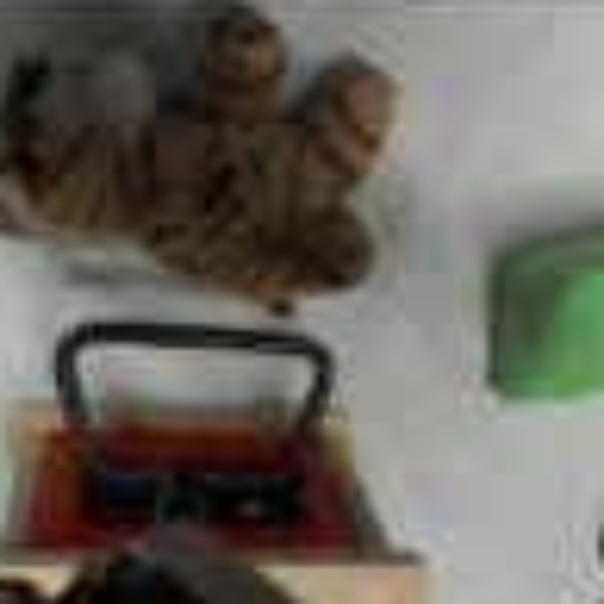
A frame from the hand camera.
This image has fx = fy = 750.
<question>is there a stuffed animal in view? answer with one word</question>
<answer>yes</answer>
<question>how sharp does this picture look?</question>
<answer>it's pretty blurry, with soft edges all over.</answer>
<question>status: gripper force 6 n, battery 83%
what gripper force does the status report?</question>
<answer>the gripper force is 6 n.</answer>
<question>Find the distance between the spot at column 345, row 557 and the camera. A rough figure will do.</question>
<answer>25 cm or so.</answer>
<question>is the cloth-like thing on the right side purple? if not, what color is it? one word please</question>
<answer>green</answer>
